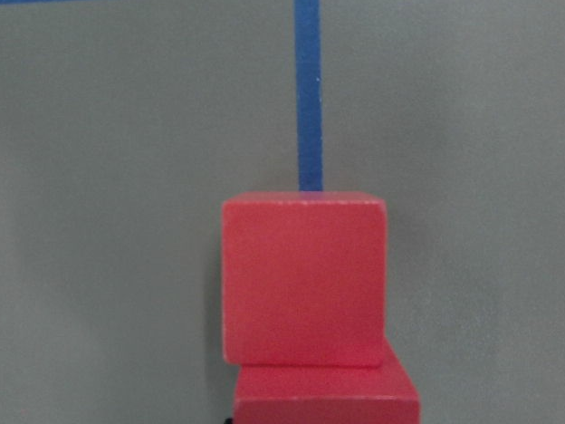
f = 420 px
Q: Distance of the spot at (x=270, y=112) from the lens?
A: About 16.9cm.
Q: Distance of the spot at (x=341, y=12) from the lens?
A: About 16.3cm.
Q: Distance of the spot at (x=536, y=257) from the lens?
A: About 17.0cm.
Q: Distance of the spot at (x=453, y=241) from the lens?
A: About 17.1cm.
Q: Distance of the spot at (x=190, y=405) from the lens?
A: About 18.5cm.
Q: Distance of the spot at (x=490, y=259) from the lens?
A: About 17.1cm.
